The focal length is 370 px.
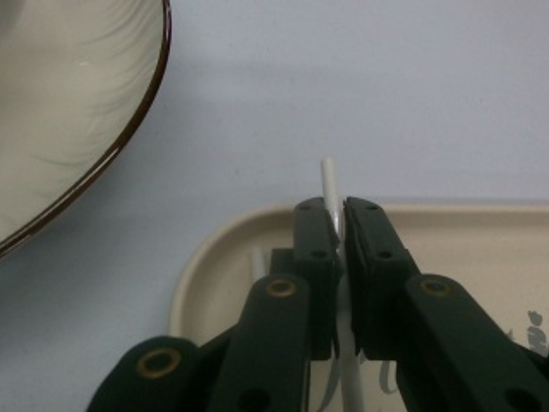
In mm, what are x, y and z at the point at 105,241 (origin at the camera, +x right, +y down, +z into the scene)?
(-50, 11, 114)

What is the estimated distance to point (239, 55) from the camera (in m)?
0.160

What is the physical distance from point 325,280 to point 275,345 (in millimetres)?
22

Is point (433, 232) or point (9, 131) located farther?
point (433, 232)

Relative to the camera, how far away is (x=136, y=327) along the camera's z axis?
0.106 m

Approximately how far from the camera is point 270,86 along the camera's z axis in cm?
15.7

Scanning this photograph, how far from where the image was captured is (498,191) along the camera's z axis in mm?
164

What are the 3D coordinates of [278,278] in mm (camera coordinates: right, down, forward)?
(1, 14, 72)

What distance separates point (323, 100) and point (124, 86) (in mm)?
82

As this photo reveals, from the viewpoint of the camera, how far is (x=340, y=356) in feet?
0.279

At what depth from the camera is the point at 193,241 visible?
121mm

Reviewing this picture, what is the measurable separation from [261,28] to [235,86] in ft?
0.127

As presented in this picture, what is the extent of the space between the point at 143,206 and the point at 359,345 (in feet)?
0.260

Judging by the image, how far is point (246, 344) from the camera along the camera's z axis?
0.185 feet

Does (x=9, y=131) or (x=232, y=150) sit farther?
(x=232, y=150)

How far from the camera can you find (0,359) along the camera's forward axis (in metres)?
0.097

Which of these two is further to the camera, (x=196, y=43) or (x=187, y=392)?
(x=196, y=43)
